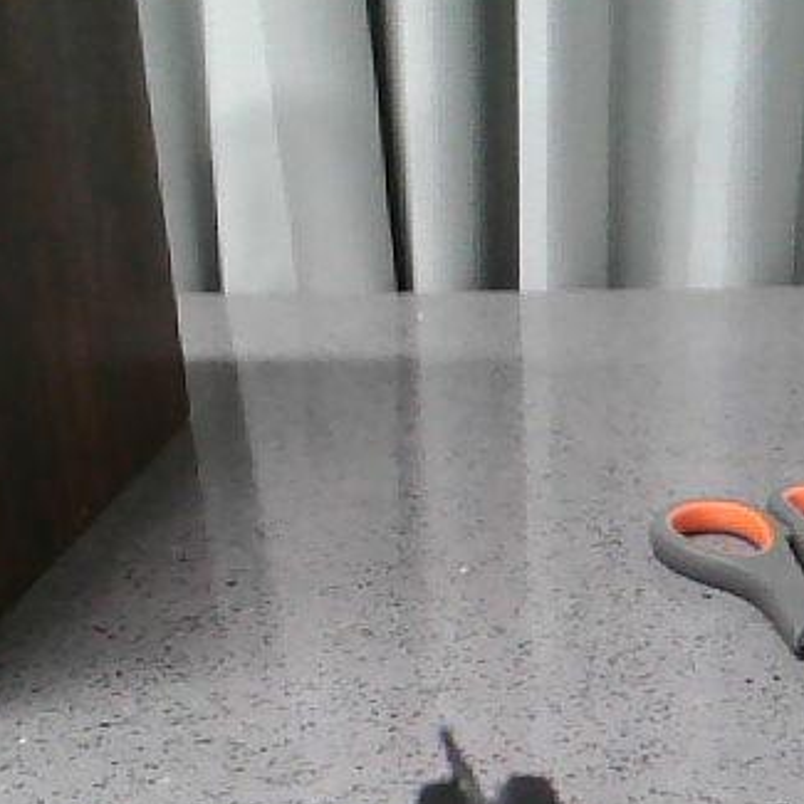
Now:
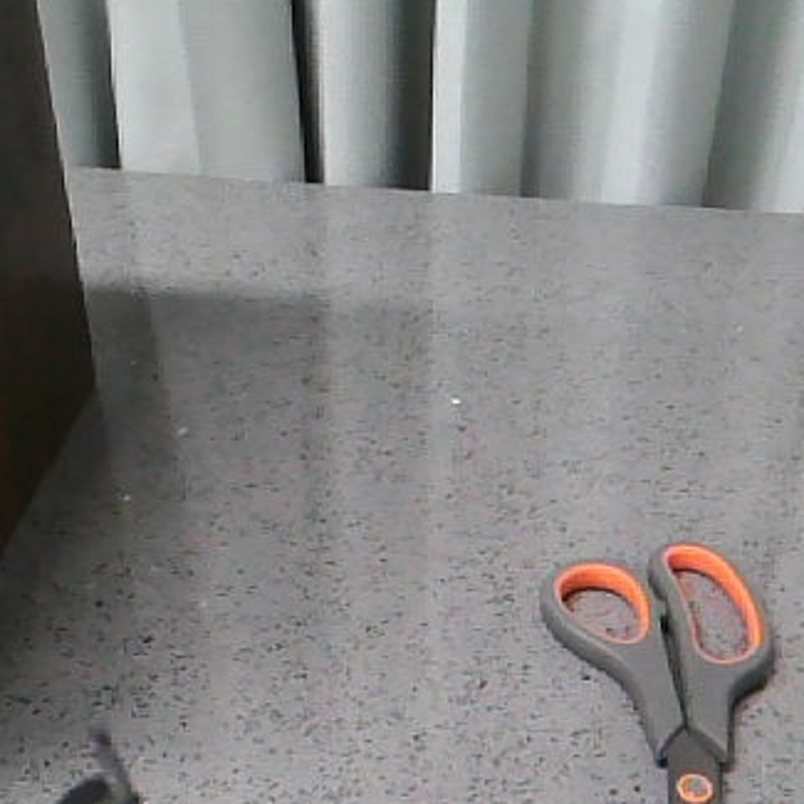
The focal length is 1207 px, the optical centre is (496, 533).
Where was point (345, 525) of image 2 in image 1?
[438, 500]
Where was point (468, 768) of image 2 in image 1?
[580, 666]
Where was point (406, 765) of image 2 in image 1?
[510, 666]
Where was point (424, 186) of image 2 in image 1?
[512, 287]
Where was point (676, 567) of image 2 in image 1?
[798, 505]
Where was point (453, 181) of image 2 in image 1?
[541, 281]
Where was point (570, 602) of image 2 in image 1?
[683, 535]
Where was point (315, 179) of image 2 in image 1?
[406, 289]
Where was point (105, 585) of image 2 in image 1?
[189, 547]
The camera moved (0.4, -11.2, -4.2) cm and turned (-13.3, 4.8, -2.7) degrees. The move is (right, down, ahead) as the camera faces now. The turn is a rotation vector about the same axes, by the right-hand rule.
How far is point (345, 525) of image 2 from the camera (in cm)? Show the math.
Match in image 1: (438, 500)
Lens distortion: small
Without the rotation = (438, 500) rotated by (13.3, -4.8, 2.7) degrees = (340, 206)
Parallax in y = 206 - 525 = -319 px
Pixels from centre = 206 - 533 = -327 px
Depth = (focal length * move down - pixels from centre * move ahead) / parallax = (1207 * (-11.2) - (-327) * (-4.2)) / (-319) = (-13518.4 - 1373.4) / (-319) = -14891.8 / (-319) = 46.7 cm
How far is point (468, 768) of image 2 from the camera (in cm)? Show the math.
Match in image 1: (580, 666)
Lens distortion: small
Without the rotation = (580, 666) rotated by (13.3, -4.8, 2.7) degrees = (479, 386)
Parallax in y = 386 - 768 = -382 px
Pixels from centre = 386 - 533 = -147 px
Depth = (focal length * move down - pixels from centre * move ahead) / parallax = (1207 * (-11.2) - (-147) * (-4.2)) / (-382) = (-13518.4 - 617.4) / (-382) = -14135.8 / (-382) = 37.0 cm
